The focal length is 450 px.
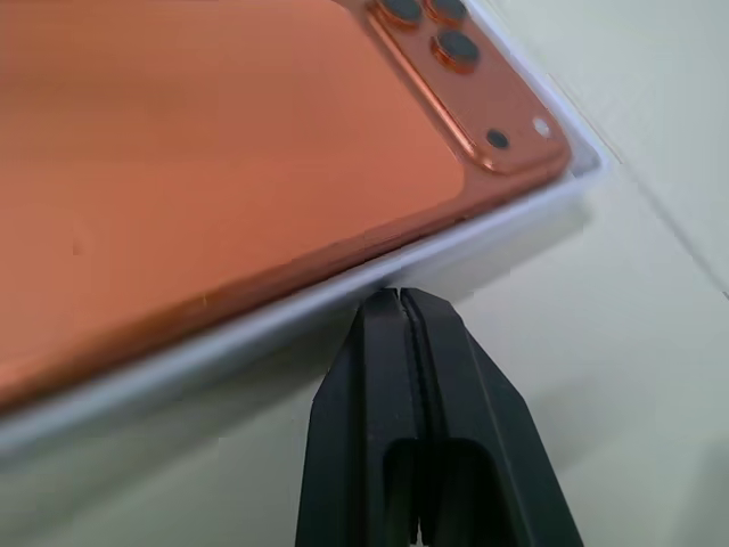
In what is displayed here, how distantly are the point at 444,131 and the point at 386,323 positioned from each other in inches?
2.45

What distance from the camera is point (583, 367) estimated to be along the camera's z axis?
11.3 cm

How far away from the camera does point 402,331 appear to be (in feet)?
0.237

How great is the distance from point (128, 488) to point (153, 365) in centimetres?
2.5

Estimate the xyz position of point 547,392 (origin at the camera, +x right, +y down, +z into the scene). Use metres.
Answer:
(0.045, 0.028, 0.106)

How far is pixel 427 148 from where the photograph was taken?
11.1 cm

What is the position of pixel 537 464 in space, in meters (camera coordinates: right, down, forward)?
(0.023, 0.025, 0.057)

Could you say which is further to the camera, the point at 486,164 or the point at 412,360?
the point at 486,164

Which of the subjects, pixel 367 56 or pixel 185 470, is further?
pixel 367 56

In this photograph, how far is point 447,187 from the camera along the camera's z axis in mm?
106

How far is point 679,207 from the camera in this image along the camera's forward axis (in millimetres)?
165

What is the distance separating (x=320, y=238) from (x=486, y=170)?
50mm

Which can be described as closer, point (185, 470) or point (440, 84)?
point (185, 470)

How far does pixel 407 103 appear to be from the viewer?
0.382ft

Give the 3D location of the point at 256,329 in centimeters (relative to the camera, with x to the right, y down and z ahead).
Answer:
(-1.8, 1.0, 7.9)

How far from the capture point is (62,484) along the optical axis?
0.076m

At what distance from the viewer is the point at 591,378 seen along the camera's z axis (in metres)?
0.112

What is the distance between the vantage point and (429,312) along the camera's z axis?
0.076 meters

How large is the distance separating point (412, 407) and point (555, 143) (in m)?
0.092

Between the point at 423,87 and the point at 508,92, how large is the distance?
24 millimetres

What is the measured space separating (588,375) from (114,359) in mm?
106
